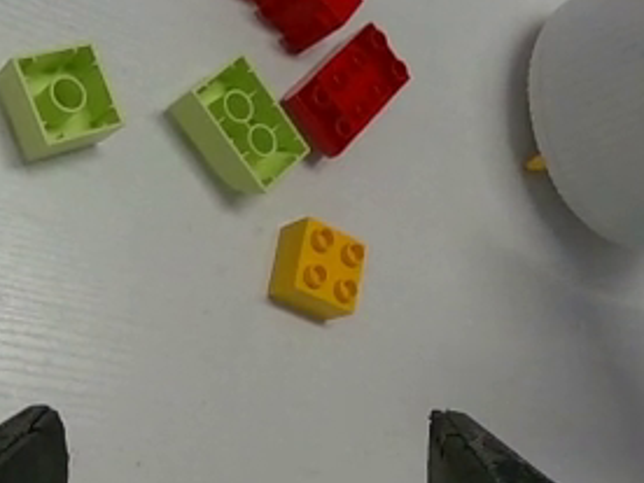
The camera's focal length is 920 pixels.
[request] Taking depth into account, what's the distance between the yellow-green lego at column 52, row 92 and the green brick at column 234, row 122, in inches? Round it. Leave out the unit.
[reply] 3
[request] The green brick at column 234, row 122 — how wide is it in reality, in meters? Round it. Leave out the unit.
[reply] 0.04
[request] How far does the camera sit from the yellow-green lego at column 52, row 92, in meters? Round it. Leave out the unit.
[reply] 0.31
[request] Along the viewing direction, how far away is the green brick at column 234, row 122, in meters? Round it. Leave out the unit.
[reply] 0.36
